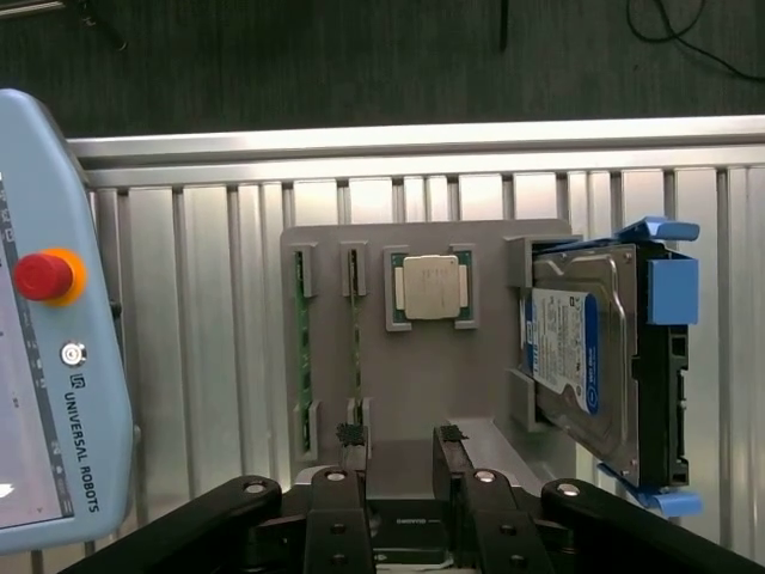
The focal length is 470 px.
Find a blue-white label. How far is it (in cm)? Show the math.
Pixel: (580, 352)
Endpoints: (562, 291), (562, 394)
Span in the image = 394 - 291 = 103 px
Actual span ≈ 5.7 cm
Distance from the camera = focal length · actual span / span in the image = 470 · 5.7 / 103 = 26.0 cm
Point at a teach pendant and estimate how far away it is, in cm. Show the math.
Pixel: (54, 358)
Endpoints: (66, 141), (66, 543)
Span in the image = 543 - 141 = 402 px
Actual span ≈ 26.4 cm
Distance from the camera = focal length · actual span / span in the image = 470 · 26.4 / 402 = 30.9 cm
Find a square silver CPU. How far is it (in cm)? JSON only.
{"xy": [430, 287], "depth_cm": 32.2}
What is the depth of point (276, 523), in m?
0.095
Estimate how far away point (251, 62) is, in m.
1.181
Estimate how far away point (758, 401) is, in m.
0.351
